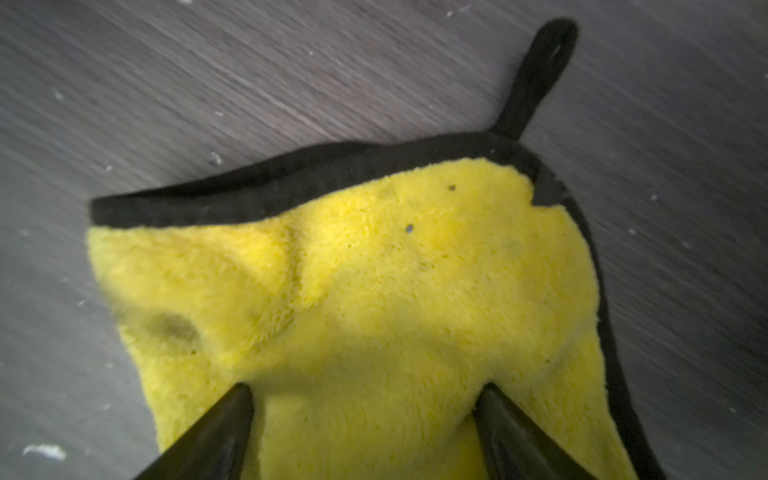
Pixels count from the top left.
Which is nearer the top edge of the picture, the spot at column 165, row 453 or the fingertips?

The fingertips are nearer the top of the picture than the spot at column 165, row 453.

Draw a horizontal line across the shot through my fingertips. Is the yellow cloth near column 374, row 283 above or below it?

The yellow cloth near column 374, row 283 appears above the fingertips in the shot.

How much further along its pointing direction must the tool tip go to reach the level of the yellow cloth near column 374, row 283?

The yellow cloth near column 374, row 283: 0.009 metres.

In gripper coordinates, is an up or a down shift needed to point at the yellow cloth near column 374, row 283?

Go up.

